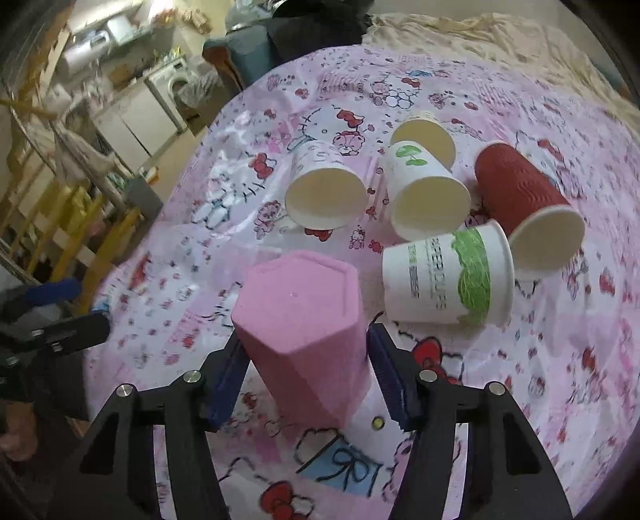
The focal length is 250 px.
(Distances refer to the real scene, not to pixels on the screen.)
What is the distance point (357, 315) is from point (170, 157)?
2.387 metres

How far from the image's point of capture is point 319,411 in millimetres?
110

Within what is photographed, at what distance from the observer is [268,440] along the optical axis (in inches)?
5.41

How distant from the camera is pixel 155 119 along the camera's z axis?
1794 mm

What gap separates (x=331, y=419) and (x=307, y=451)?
0.043 meters

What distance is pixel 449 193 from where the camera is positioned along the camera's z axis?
0.160 metres

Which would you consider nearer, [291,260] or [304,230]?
[291,260]

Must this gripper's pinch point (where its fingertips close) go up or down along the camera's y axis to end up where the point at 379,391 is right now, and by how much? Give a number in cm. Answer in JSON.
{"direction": "down", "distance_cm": 4.5}

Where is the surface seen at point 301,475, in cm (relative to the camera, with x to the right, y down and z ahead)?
(-0.6, 14.0, 12.1)

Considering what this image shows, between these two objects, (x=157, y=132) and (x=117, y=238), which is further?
(x=157, y=132)

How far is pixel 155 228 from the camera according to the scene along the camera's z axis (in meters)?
0.336

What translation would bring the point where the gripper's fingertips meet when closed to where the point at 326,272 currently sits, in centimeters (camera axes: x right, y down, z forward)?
(0.6, -3.4, -2.7)

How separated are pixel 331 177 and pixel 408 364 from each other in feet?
0.498

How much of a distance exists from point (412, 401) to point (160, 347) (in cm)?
21.6

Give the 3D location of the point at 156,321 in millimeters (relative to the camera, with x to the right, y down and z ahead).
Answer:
(-153, 56, 207)

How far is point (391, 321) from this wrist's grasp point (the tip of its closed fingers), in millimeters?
75

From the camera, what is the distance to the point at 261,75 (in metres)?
0.438

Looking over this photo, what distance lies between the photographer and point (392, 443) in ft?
0.397

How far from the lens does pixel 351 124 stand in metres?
0.318

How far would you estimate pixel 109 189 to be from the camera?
1026mm

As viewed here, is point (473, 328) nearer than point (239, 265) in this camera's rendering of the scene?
Yes

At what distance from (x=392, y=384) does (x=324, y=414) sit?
0.053 metres

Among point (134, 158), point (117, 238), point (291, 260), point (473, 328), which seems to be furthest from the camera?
point (134, 158)

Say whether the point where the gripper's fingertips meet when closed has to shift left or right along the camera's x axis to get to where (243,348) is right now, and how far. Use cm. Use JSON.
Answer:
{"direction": "left", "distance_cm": 2.9}

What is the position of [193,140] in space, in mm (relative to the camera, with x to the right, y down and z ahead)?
(-1060, -1144, 1859)

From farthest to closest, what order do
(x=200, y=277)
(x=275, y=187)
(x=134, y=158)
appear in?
(x=134, y=158) → (x=275, y=187) → (x=200, y=277)

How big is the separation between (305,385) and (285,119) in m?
0.386
